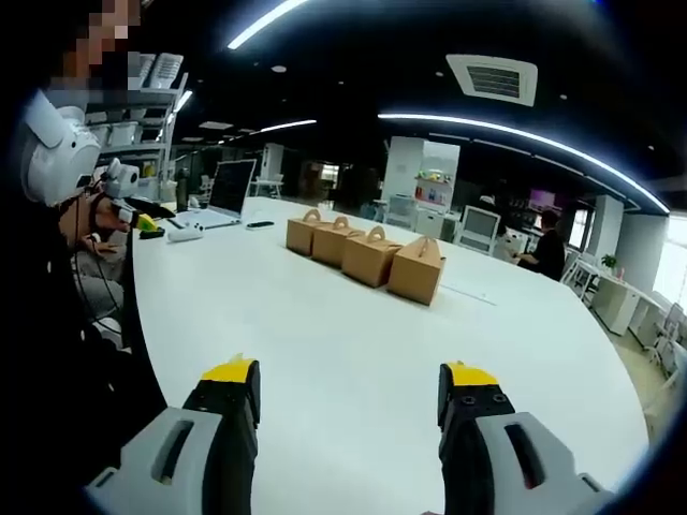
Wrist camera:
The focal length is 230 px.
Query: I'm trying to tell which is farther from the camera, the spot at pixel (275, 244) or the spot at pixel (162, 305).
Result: the spot at pixel (275, 244)
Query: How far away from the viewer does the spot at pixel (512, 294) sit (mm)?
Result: 537 mm
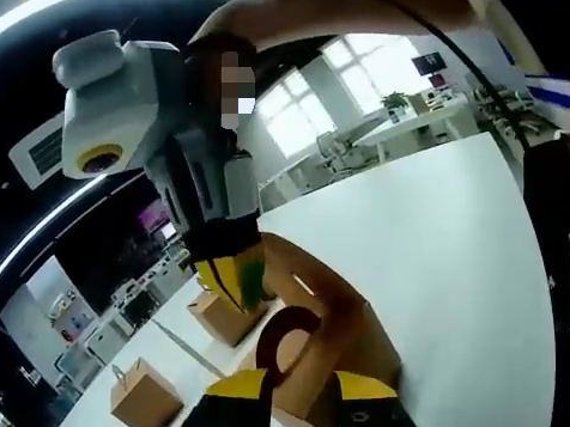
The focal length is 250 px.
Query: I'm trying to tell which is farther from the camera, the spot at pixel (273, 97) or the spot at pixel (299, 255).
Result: the spot at pixel (273, 97)
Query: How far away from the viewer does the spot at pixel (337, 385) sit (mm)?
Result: 91 mm
